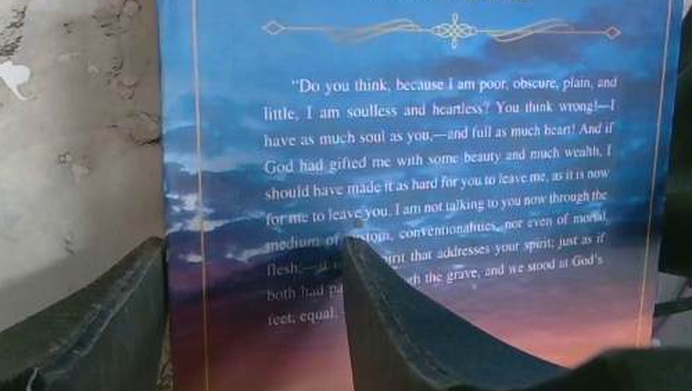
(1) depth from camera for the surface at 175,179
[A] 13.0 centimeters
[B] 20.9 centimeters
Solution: [A]
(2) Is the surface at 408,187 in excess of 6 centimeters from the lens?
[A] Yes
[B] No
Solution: [A]
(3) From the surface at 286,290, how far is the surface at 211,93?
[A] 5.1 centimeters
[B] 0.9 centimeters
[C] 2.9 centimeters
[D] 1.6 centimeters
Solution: [A]
